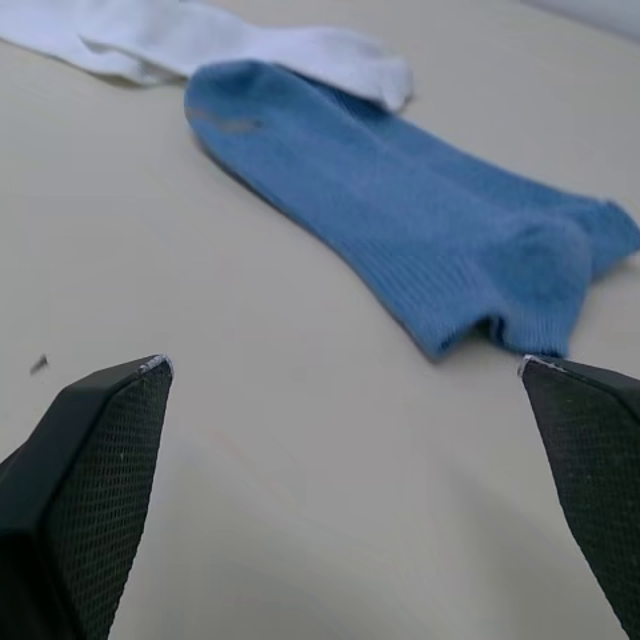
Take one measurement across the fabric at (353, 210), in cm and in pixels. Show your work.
Physical span ≈ 18.7 cm
Edges: (209, 152), (582, 304)
Span in the image = √((582 - 209)² + (304 - 152)²) = 403 px
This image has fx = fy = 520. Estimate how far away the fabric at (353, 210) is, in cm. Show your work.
Depth = focal length · physical span / span in the image = 520 · 18.7 / 403 = 24.1 cm
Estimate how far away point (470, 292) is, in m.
0.193
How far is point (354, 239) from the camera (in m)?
0.227
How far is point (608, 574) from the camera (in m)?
0.074
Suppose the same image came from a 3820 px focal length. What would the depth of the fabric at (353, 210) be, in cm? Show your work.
Depth = focal length · physical span / span in the image = 3820 · 18.7 / 403 = 177.3 cm
